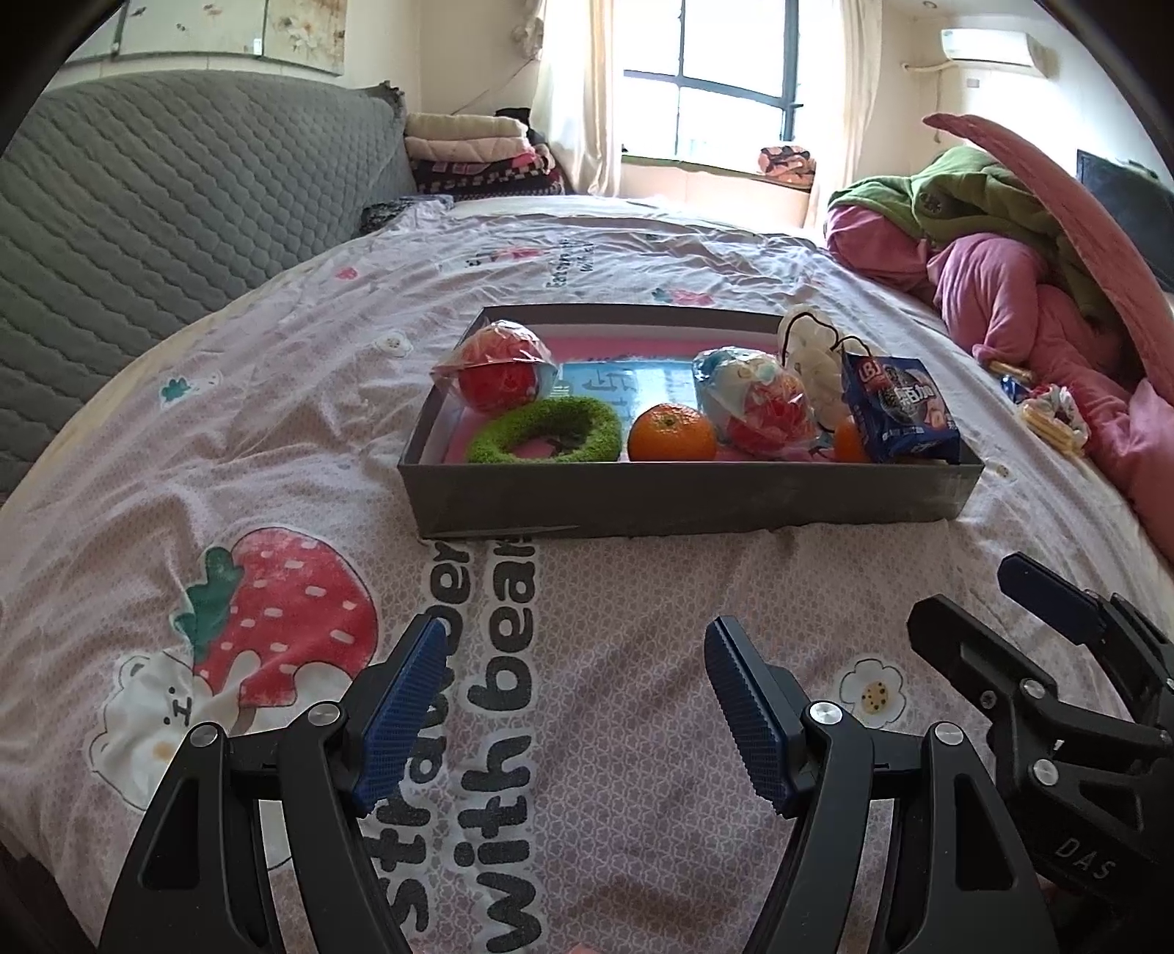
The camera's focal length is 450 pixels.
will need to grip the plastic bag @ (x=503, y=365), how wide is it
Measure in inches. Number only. 2.0
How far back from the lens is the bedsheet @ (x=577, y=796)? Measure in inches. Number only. 4.5
